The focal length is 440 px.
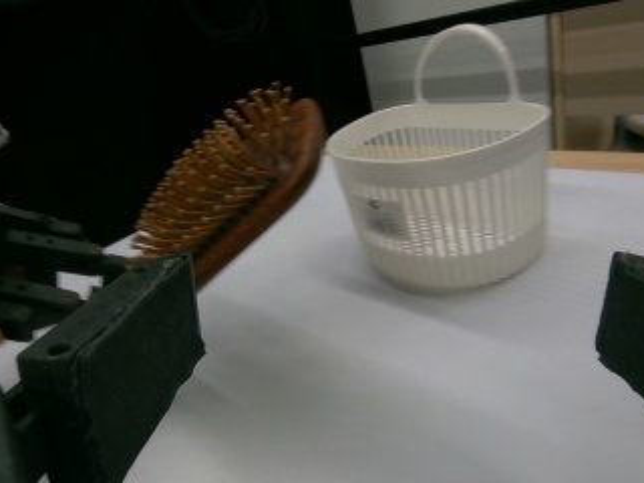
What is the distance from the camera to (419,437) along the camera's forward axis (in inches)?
8.12

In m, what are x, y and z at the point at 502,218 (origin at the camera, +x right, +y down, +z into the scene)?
(0.112, -0.014, 0.264)

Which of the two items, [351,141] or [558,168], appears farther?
[558,168]

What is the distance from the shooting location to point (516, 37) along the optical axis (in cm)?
130.8

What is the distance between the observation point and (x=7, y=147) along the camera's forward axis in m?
1.160

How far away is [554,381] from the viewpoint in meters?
0.209

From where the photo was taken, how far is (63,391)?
0.193 ft

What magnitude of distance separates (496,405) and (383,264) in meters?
0.137

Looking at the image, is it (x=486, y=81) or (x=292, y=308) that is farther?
(x=486, y=81)

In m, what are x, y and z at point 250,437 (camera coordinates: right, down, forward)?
(-0.038, 0.105, 0.238)

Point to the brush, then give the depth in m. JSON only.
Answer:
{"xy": [234, 172], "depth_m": 0.209}

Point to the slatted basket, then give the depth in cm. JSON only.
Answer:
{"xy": [449, 198], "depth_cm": 25.4}

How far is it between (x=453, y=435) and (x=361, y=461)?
1.79 inches

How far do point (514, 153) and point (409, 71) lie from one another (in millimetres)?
1545

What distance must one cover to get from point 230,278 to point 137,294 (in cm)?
33.5

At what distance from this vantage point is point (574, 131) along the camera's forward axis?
4.678ft

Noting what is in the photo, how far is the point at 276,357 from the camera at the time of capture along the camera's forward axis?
11.41 inches

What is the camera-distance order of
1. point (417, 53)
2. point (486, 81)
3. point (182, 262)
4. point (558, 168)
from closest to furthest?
point (182, 262)
point (558, 168)
point (486, 81)
point (417, 53)

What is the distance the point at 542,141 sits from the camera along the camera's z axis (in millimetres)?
256
